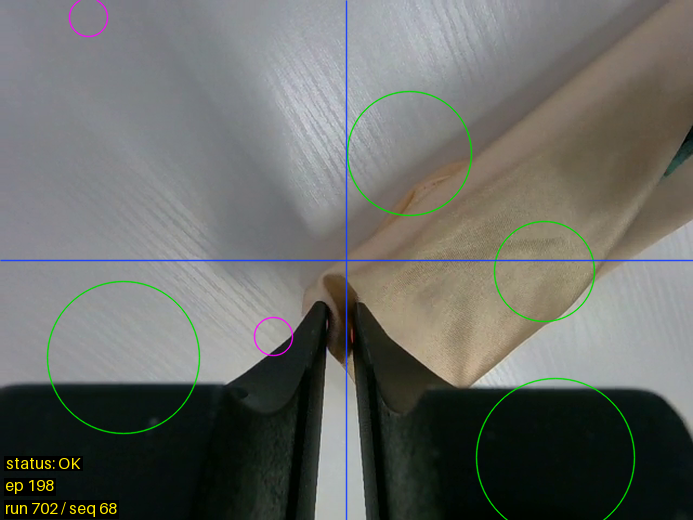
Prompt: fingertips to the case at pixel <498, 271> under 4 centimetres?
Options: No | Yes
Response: No

